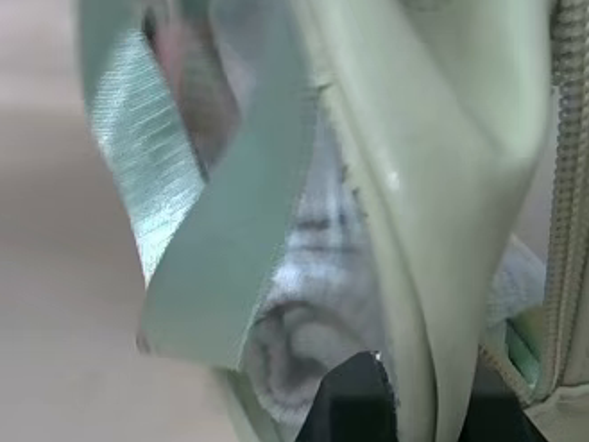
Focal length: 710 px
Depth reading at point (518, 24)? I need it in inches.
3.0 inches
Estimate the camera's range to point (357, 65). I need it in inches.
2.9 inches
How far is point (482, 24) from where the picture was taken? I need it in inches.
3.1 inches
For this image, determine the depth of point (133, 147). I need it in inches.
7.7 inches
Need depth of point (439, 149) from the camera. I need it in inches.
2.8 inches
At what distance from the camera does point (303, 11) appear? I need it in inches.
3.0 inches
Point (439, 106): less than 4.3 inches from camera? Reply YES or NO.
YES
